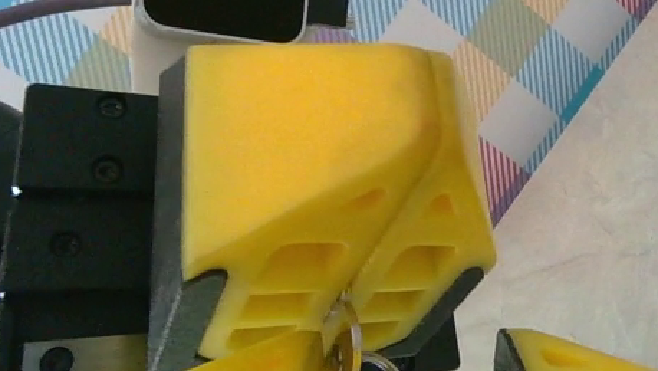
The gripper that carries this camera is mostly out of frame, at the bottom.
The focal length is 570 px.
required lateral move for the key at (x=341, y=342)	left
